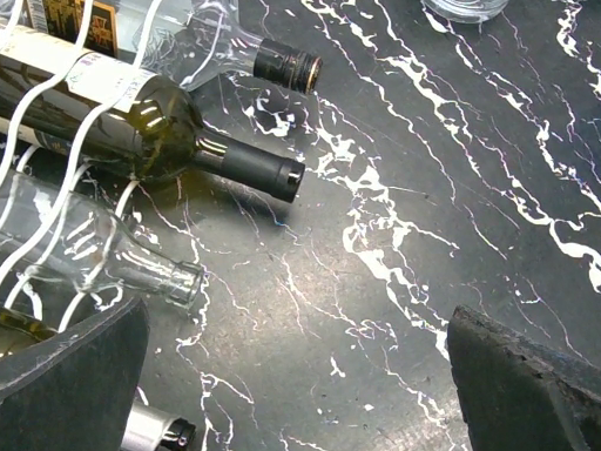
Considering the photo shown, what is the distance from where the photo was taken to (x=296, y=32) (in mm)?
453

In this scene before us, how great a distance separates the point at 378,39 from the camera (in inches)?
18.03

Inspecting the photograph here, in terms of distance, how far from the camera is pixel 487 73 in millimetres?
456

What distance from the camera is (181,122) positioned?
1.114 ft

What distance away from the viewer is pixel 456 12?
465 millimetres

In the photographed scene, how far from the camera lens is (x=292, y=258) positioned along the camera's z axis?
0.381 metres

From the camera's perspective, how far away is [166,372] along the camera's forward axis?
0.344m

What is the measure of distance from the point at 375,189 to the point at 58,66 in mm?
239

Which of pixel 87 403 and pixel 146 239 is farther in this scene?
pixel 146 239

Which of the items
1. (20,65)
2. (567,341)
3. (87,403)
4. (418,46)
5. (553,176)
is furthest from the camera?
(418,46)

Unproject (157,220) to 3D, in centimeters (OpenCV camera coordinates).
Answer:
(-10.7, -0.4, 38.3)

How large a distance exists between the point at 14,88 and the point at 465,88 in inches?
13.76

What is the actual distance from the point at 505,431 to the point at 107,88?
0.302 m

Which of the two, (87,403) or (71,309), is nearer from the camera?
(87,403)

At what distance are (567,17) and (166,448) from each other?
0.506 meters

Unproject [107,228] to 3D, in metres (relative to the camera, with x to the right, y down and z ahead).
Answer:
(-0.122, 0.002, 0.321)

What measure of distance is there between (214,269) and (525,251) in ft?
0.797

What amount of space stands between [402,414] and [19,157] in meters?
0.343

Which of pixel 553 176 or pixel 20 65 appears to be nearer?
pixel 20 65

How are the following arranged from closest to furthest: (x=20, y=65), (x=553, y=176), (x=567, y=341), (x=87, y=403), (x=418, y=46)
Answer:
(x=87, y=403) < (x=20, y=65) < (x=567, y=341) < (x=553, y=176) < (x=418, y=46)

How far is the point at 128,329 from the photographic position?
133 mm

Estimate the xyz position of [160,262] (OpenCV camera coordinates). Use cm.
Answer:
(-8.8, 2.4, 32.0)

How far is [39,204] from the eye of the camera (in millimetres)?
321
